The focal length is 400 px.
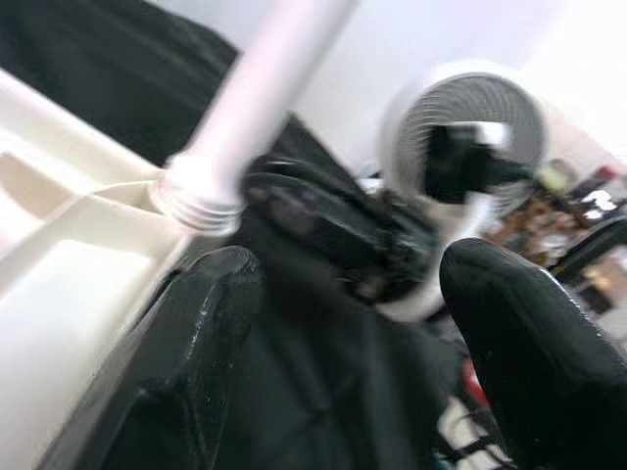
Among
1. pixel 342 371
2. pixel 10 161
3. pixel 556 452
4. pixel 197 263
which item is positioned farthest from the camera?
pixel 342 371

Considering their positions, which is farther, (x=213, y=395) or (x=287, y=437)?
(x=287, y=437)

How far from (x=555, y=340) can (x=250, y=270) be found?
0.200 ft

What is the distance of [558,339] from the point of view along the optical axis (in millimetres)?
60

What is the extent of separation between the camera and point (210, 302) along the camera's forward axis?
0.223 ft

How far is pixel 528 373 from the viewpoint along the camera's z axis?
0.209 ft

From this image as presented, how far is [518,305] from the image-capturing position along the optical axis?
2.66 inches

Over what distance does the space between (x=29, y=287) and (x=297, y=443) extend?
0.452 feet

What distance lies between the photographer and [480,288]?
0.079 metres

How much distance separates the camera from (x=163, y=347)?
0.059m

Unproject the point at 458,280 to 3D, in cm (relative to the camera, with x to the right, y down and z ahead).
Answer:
(3.2, 1.0, 8.9)

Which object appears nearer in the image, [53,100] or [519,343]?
[519,343]

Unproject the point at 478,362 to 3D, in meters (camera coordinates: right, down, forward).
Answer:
(0.032, 0.026, 0.079)

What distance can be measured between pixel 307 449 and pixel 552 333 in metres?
0.169

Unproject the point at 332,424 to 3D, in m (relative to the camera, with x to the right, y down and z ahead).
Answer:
(0.008, 0.104, 0.217)

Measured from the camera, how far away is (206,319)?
0.211ft

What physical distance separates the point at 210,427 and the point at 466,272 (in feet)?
0.193

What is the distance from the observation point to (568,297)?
0.067m

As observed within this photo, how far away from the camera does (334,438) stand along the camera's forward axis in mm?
213

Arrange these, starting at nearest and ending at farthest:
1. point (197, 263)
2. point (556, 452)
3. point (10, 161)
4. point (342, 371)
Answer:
point (556, 452) → point (197, 263) → point (10, 161) → point (342, 371)

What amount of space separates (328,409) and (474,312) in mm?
165

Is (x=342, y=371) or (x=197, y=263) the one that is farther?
(x=342, y=371)

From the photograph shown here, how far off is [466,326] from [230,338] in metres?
0.050
